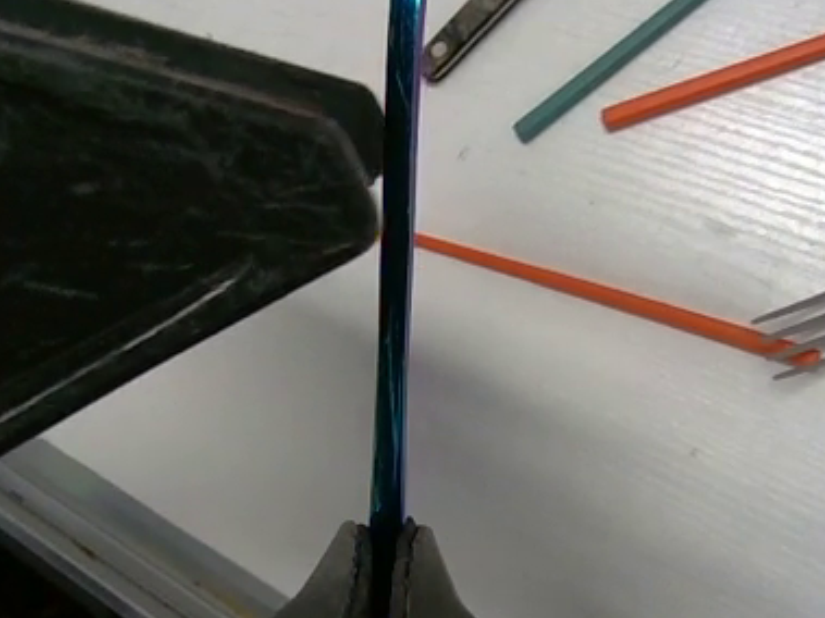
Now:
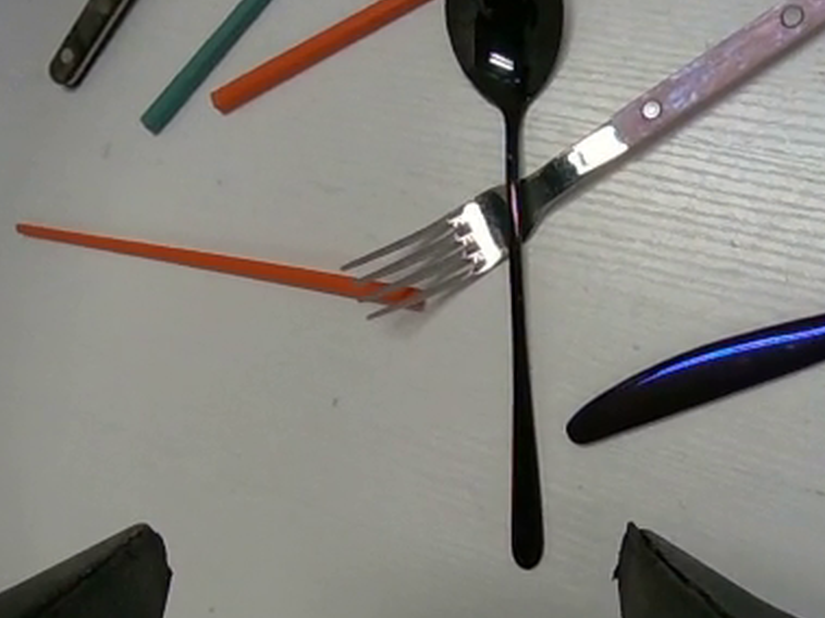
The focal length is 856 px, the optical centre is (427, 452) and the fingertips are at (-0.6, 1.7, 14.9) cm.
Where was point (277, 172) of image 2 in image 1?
[663, 202]
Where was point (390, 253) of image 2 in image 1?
[801, 310]
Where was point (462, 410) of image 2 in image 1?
out of view
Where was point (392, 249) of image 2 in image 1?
[803, 306]
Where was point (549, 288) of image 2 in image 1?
out of view
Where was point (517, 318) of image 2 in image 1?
out of view
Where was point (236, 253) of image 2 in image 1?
[602, 281]
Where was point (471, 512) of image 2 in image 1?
out of view
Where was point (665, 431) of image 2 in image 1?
out of view
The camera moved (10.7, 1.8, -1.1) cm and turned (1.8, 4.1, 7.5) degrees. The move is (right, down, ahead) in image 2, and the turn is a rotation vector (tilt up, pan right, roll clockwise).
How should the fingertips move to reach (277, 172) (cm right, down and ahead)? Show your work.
Same point in image 1: (663, 202)
Lens distortion: small
Without the rotation = (663, 202) rotated by (-1.8, -4.1, -7.5) degrees = (565, 211)
Shift in x = 565 - 277 = 288 px
Pixels from centre = 565 - 427 = 138 px
Depth = (focal length × move right - pixels from centre × move ahead) / shift = (856 × 10.7 - 138 × (-1.1)) / 288 = (9159.2 - (-151.8)) / 288 = 9311 / 288 = 32.3 cm
Right of the camera = (x - centre x) × depth / focal length = (277 - 427) × 32.3 / 856 = -5.7 cm
Down from the camera = (y - centre y) × depth / focal length = (172 - 452) × 32.3 / 856 = -10.6 cm
From the fingertips = (right, down, depth) - fingertips = (-5.7, -10.6, 32.3) - (-0.6, 1.7, 14.9) = (-5.1, -12.3, 17.4) cm
If I closed now, would that point be between the fingertips? no
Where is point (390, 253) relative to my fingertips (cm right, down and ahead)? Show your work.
Same point in image 1: (801, 310)
Lens distortion: small
Without the rotation = (801, 310) rotated by (-1.8, -4.1, -7.5) degrees = (709, 299)
Shift in x = 709 - 390 = 319 px
Pixels from centre = 709 - 427 = 282 px
Depth = (focal length × move right - pixels from centre × move ahead) / shift = (856 × 10.7 - 282 × (-1.1)) / 319 = (9159.2 - (-310.2)) / 319 = 9469.4 / 319 = 29.7 cm
Right of the camera = (x - centre x) × depth / focal length = (390 - 427) × 29.7 / 856 = -1.3 cm
Down from the camera = (y - centre y) × depth / focal length = (253 - 452) × 29.7 / 856 = -6.9 cm
From the fingertips = (right, down, depth) - fingertips = (-1.3, -6.9, 29.7) - (-0.6, 1.7, 14.9) = (-0.7, -8.6, 14.8) cm
If I closed now, would that point be between the fingertips? no
